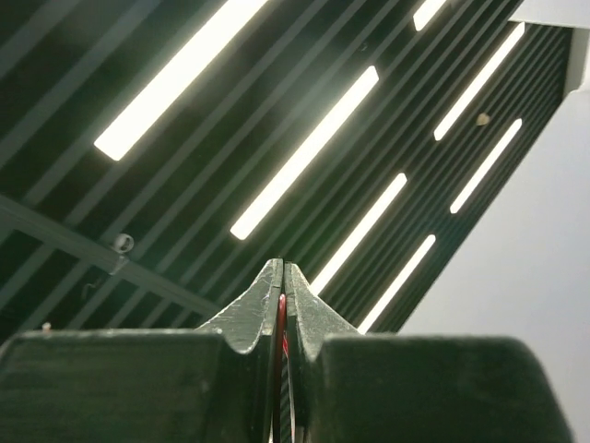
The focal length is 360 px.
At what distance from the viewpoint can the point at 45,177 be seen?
1.275 metres

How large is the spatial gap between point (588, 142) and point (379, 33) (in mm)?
1596

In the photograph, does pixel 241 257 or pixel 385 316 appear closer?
pixel 241 257

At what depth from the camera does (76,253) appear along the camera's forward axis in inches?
55.88

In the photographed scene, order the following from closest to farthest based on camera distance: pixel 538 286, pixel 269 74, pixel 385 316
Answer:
1. pixel 538 286
2. pixel 269 74
3. pixel 385 316

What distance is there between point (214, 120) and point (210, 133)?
0.197ft

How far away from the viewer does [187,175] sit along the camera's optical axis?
1.616 metres

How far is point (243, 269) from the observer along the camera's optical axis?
200.7 centimetres

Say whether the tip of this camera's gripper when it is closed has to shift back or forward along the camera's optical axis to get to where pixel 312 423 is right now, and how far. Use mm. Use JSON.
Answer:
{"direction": "back", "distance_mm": 100}

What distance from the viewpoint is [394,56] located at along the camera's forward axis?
86.79 inches

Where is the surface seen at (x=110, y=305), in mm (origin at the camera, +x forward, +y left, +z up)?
(1584, 783, -353)

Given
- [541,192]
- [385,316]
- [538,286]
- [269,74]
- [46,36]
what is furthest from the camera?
[385,316]

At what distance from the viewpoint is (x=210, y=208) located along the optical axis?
173.0cm

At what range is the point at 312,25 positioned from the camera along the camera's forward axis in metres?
1.771

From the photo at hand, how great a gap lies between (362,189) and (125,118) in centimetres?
156.7

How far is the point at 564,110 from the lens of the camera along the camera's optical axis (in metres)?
0.809

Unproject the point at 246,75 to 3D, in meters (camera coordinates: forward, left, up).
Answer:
(1.627, 0.186, 0.675)

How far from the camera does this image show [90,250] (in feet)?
4.747

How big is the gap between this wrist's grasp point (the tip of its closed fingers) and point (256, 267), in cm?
193.4

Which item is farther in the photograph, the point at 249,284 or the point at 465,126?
the point at 465,126

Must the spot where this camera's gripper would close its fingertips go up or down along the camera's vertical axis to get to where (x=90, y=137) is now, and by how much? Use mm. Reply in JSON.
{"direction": "up", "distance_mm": 338}

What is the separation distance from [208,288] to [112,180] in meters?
0.747

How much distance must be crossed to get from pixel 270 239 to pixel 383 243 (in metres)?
1.220

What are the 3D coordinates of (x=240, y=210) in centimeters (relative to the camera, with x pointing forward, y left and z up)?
(185.3, 24.3, 7.2)

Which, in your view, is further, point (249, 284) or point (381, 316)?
point (381, 316)

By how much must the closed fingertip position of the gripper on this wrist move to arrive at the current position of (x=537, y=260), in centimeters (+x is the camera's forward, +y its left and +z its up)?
(53.8, -48.2, -5.1)

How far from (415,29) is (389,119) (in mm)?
566
